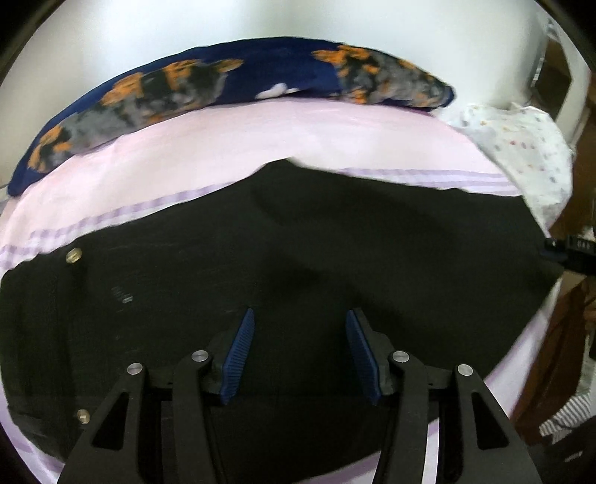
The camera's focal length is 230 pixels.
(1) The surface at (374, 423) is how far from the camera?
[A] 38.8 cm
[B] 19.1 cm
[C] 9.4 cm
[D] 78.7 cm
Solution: C
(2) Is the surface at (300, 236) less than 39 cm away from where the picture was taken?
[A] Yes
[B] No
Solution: A
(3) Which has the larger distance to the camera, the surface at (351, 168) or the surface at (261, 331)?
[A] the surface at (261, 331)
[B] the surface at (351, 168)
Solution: B
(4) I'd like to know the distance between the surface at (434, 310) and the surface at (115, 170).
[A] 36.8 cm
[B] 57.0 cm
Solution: A
